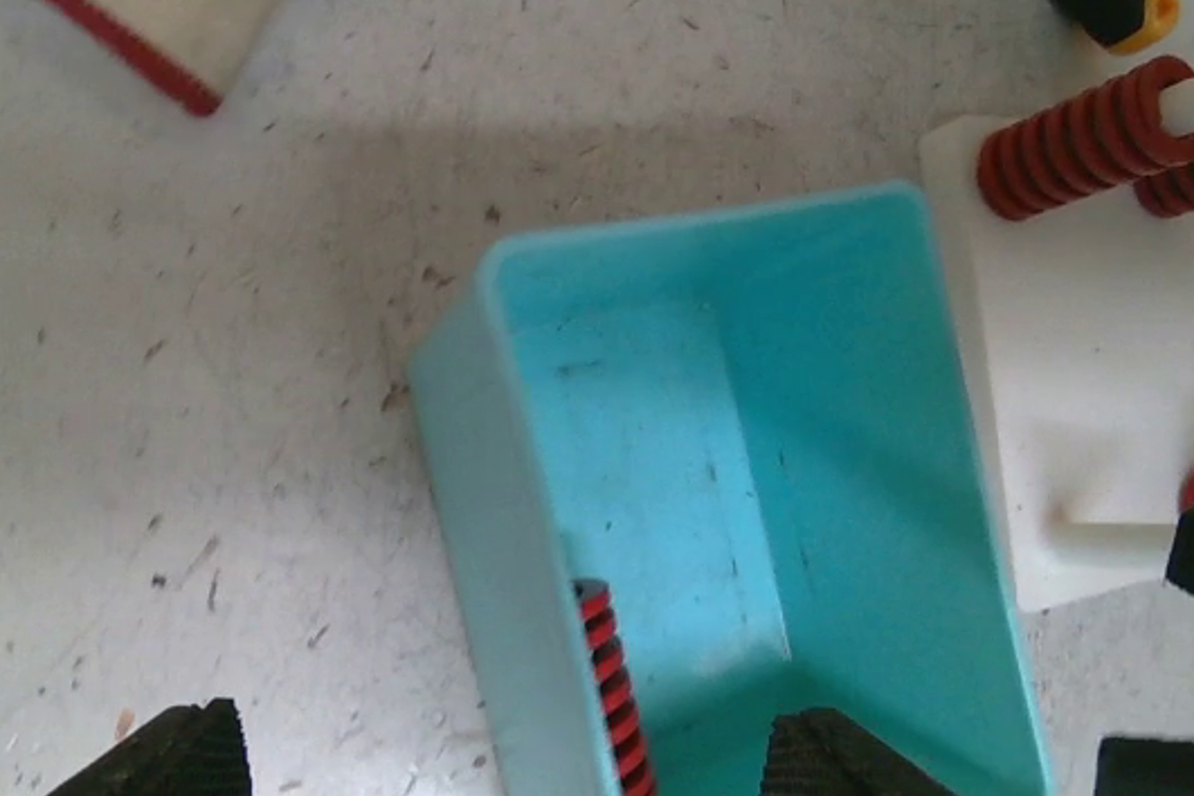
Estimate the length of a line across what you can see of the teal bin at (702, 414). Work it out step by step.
Physical size ≈ 12.0 cm
Edge pixels: (471, 643), (990, 530)
Apparent size = √((990 − 471)² + (643 − 530)²) = 531 px
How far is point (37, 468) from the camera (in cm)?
18.7
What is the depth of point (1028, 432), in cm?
28.3
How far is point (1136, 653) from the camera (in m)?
0.32
